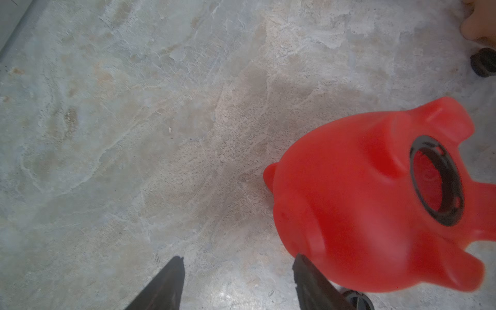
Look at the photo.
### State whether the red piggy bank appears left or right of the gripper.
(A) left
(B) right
B

